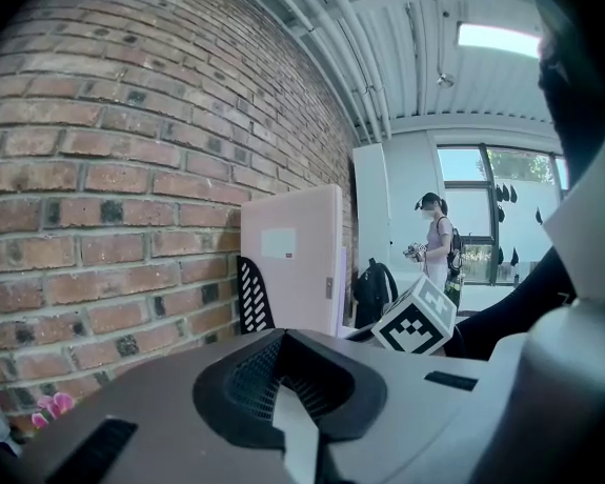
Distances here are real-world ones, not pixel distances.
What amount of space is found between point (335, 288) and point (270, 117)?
1.989 feet

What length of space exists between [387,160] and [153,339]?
2.975 m

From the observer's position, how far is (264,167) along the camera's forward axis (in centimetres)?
47.2

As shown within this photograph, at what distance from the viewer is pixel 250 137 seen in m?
0.417

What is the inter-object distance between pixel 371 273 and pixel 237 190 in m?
1.012

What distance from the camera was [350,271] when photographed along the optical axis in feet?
4.671

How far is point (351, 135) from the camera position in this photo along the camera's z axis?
1766mm

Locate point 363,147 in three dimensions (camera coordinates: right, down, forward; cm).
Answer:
(57.4, -87.5, 133.0)

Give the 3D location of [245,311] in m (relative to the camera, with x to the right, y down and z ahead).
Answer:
(-0.136, 0.169, 0.346)

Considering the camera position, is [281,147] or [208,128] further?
[281,147]

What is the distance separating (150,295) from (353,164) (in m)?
1.871

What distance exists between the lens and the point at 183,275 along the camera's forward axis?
10.34 inches

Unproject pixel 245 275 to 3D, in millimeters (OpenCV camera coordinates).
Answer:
(-133, 78, 351)

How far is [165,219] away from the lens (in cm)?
23.6

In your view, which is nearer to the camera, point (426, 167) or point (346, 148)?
point (346, 148)

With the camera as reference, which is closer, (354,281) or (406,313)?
(406,313)

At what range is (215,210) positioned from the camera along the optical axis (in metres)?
0.330

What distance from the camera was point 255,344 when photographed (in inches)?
3.12

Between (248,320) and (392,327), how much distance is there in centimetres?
31.3

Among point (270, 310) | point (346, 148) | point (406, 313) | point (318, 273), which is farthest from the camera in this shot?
point (346, 148)

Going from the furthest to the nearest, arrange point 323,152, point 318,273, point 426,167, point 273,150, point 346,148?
point 426,167, point 346,148, point 323,152, point 273,150, point 318,273

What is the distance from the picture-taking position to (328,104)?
3.562 feet

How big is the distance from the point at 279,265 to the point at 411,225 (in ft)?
7.976
